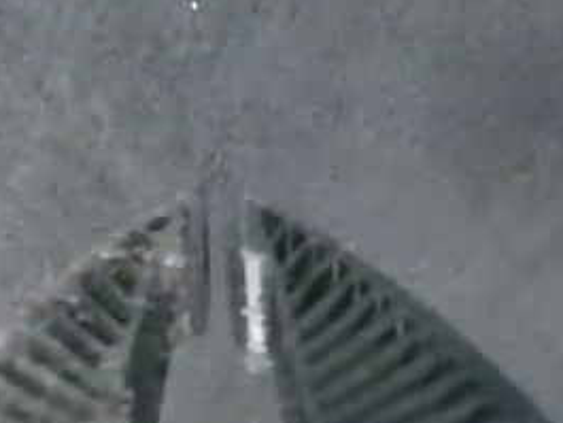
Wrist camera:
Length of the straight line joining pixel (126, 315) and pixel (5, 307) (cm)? It comes to 10.3cm.
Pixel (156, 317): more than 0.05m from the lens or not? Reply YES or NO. YES
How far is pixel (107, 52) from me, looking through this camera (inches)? 7.2in from the camera.
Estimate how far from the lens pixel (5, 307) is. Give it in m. Estimated at 0.204m.
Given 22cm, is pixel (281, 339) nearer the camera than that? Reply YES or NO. YES
